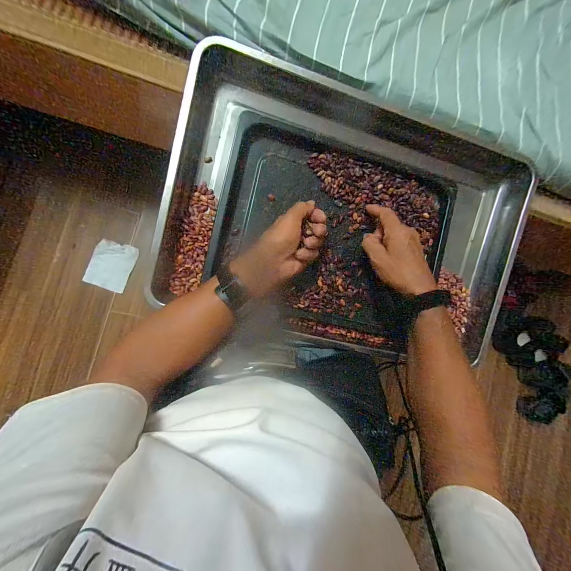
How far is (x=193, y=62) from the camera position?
0.33 m

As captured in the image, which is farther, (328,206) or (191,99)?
(328,206)

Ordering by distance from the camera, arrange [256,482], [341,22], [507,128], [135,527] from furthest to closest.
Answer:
[507,128], [341,22], [256,482], [135,527]

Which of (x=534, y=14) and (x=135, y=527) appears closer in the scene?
(x=135, y=527)

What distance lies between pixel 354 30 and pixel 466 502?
2.055 ft

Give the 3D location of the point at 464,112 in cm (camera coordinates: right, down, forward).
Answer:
(30.1, -29.2, 41.5)

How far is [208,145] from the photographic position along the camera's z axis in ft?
1.26

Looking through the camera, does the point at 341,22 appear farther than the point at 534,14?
No

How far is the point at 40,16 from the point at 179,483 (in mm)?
631

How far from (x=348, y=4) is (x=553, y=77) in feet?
1.37

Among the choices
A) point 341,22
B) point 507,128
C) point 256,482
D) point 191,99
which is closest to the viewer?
point 256,482

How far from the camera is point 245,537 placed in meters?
0.18

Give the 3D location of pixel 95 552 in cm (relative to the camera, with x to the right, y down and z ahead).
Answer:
(-11.4, 16.1, 14.8)

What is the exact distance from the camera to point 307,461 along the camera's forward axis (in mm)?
250

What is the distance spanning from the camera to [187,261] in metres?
0.39

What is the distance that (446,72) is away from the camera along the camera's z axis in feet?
1.34

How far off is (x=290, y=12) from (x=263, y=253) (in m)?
0.36

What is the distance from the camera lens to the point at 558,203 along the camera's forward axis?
513 millimetres

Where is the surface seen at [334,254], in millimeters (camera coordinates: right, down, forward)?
(85, -53, 422)

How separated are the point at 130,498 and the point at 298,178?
428 mm

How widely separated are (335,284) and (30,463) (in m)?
0.39

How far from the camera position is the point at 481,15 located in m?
0.42

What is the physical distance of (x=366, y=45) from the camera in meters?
0.38
